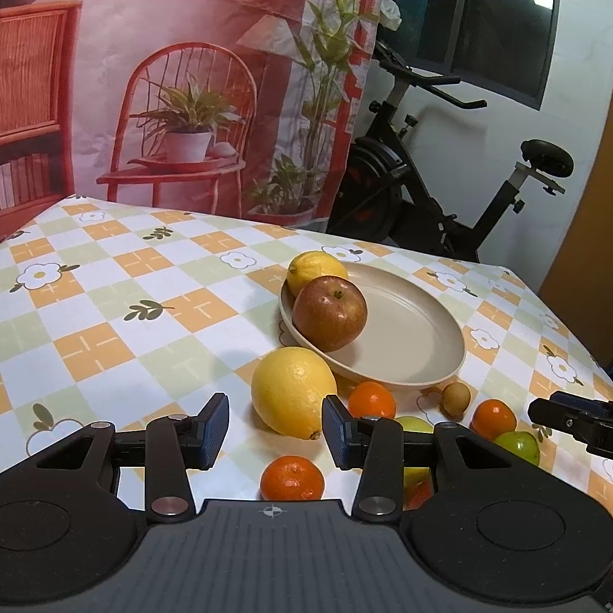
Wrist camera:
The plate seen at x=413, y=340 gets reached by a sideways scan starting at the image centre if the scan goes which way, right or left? Right
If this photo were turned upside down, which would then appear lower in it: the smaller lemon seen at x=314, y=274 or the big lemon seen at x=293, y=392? The smaller lemon
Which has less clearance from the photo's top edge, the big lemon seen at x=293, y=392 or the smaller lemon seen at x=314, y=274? The smaller lemon
